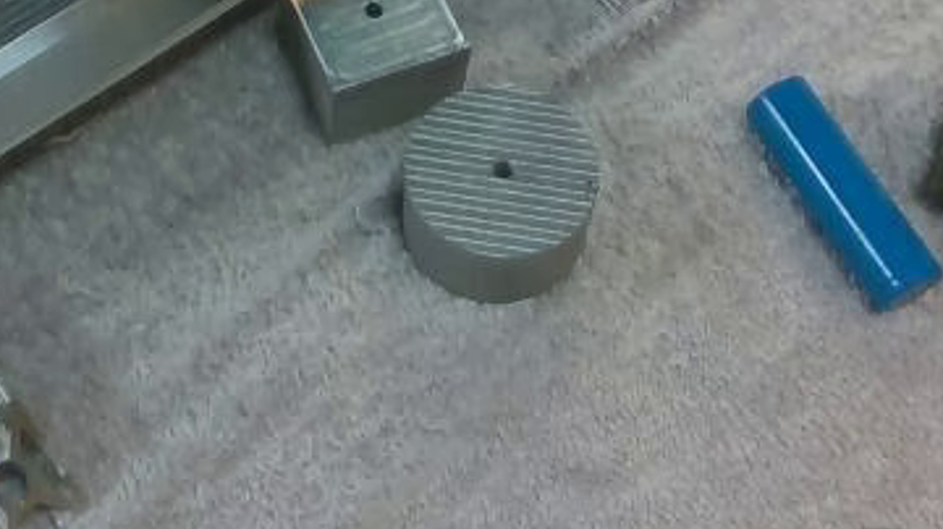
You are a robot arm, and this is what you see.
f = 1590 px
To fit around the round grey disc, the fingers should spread 4.7 cm.
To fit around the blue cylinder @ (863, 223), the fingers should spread 1.8 cm.
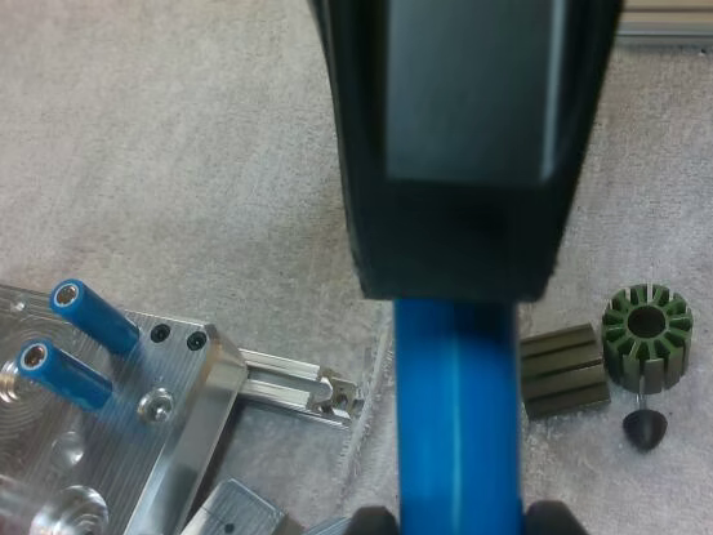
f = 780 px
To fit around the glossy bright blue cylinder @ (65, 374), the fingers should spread 1.7 cm.
